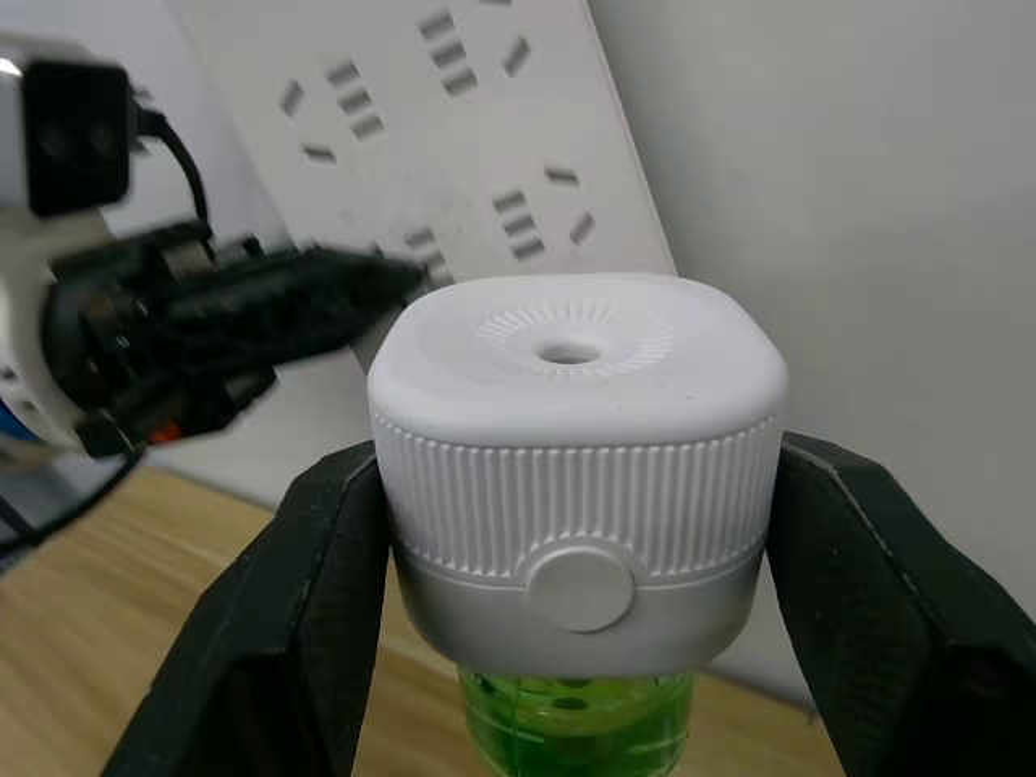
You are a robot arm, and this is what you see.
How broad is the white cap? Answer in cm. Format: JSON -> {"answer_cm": 5.0}
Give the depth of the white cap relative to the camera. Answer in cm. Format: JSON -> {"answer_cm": 7.0}
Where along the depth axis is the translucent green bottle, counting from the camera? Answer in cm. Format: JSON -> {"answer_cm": 9.2}
